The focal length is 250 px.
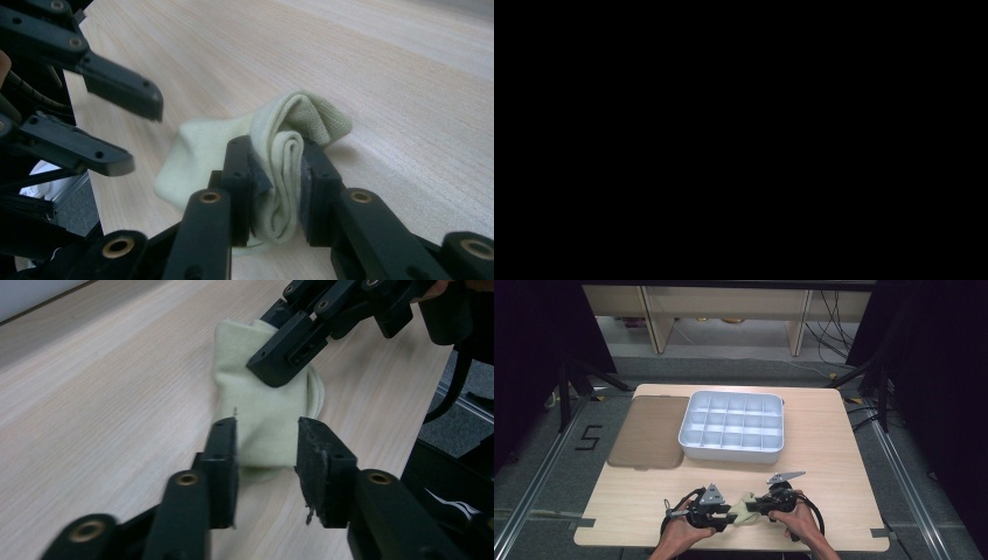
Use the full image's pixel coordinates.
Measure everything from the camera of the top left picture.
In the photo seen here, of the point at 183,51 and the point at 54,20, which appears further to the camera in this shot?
the point at 183,51

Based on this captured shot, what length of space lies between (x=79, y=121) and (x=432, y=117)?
270 mm

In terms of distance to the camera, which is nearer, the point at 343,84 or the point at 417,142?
the point at 417,142

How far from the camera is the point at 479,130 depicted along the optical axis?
0.094 metres

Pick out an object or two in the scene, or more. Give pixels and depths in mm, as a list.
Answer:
- cloth (204, 152): 106 mm

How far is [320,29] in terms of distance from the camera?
152 mm

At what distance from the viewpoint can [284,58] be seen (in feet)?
0.508

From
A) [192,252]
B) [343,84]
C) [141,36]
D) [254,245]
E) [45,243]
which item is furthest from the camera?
[45,243]

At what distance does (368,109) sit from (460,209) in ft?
0.170

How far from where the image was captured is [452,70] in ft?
0.353

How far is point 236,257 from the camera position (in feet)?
0.333

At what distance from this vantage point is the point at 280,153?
8.1 cm

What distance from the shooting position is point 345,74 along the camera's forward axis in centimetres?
13.1

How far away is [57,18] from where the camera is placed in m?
0.113

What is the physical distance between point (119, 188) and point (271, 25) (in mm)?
153

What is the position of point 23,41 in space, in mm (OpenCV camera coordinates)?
(-98, -43, 110)

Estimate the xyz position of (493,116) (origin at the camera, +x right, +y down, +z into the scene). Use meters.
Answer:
(0.092, -0.009, 0.094)

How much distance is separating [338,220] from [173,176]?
71 millimetres
